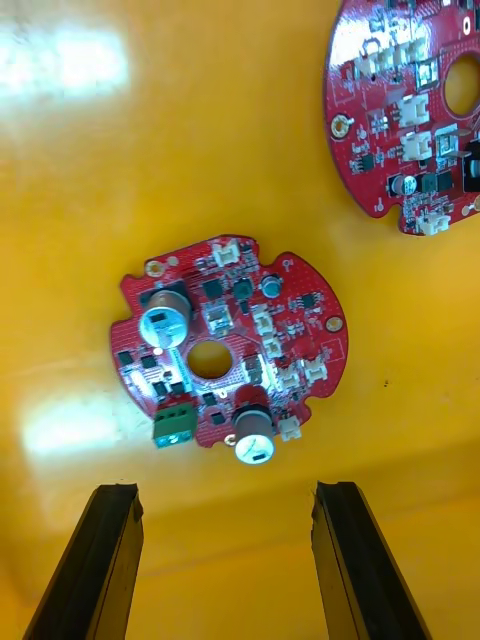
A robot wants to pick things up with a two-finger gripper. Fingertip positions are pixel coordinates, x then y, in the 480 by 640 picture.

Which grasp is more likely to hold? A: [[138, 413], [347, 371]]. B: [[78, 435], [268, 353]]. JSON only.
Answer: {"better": "A", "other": "finger_hits_object"}

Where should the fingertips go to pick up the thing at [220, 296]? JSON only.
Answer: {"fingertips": [[123, 301], [354, 308]]}

